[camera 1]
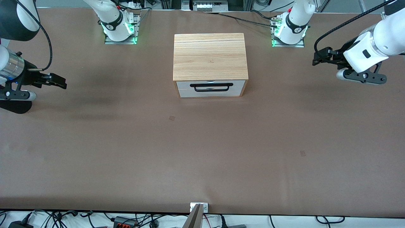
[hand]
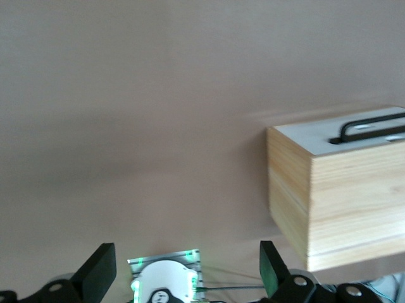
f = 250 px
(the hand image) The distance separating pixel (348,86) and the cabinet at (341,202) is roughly 29.7 cm.
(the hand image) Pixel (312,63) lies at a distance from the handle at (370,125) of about 18.1 cm.
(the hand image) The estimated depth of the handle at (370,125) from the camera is 50.0 cm.
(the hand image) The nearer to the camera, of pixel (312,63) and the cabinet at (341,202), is the cabinet at (341,202).
